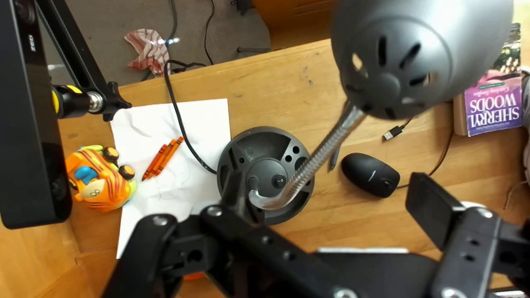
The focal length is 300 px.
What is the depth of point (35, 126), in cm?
19.6
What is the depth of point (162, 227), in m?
0.103
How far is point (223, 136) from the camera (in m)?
0.551
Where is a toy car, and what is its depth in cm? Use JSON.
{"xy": [101, 178], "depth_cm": 51.0}
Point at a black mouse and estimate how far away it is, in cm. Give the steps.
Location: (370, 174)
Edges: (342, 159), (395, 188)
Apparent size = √((395 − 342)² + (188 − 159)²) = 60 px
Actual size ≈ 10.6 cm
Distance from the camera = focal length × actual size ÷ apparent size = 300 × 10.6 ÷ 60 = 53.0 cm
